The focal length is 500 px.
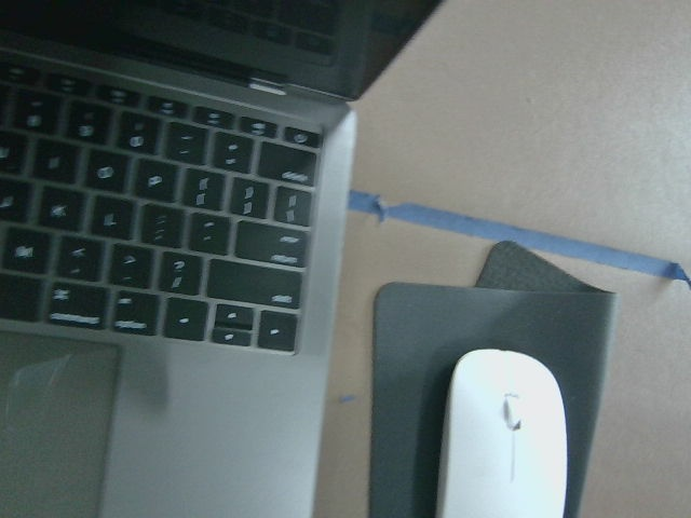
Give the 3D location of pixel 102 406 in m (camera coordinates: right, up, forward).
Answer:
(-0.097, -0.057, 0.199)

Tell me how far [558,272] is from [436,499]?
0.131 m

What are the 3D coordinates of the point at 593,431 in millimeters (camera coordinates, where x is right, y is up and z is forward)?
(122, -84, 248)

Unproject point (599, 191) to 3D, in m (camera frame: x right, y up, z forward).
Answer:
(0.141, 0.039, 0.278)

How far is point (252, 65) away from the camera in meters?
0.212

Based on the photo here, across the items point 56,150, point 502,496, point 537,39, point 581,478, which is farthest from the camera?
point 537,39

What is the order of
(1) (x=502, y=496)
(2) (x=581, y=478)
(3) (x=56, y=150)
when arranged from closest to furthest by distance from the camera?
(3) (x=56, y=150)
(1) (x=502, y=496)
(2) (x=581, y=478)

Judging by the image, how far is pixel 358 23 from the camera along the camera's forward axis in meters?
0.163

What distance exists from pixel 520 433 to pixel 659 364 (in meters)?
0.112

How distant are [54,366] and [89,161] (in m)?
0.083

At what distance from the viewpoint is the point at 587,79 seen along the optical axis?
0.924 ft

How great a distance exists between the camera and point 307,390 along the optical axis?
8.70 inches

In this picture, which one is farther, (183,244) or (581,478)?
(581,478)

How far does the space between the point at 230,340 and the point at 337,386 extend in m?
0.055

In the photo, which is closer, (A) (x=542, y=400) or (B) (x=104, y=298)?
(B) (x=104, y=298)

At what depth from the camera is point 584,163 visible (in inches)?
10.89

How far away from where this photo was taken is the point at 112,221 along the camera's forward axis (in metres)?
0.204

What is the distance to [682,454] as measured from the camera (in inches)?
11.04

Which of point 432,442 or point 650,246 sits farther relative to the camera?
point 650,246

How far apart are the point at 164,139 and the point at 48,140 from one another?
0.044 m

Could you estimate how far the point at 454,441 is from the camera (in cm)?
22.2

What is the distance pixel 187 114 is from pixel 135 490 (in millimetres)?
156

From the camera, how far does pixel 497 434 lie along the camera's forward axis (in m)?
0.225
